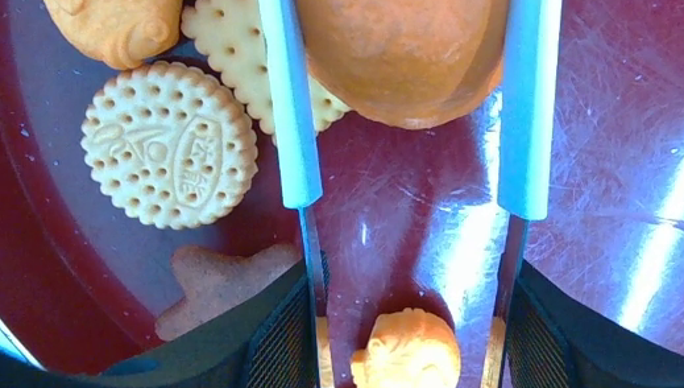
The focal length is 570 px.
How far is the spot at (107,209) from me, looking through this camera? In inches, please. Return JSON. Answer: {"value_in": 7.4}
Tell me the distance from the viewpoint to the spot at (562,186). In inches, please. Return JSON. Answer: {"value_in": 6.8}
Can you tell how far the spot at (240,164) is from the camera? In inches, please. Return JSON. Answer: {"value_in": 6.5}
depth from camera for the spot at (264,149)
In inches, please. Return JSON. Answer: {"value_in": 7.0}
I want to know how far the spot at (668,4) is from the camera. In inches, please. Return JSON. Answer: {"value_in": 5.9}
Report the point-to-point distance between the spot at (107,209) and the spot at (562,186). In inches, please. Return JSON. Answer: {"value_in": 5.7}
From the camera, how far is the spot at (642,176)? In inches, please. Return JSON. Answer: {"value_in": 6.7}
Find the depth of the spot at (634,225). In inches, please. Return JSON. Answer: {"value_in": 6.9}
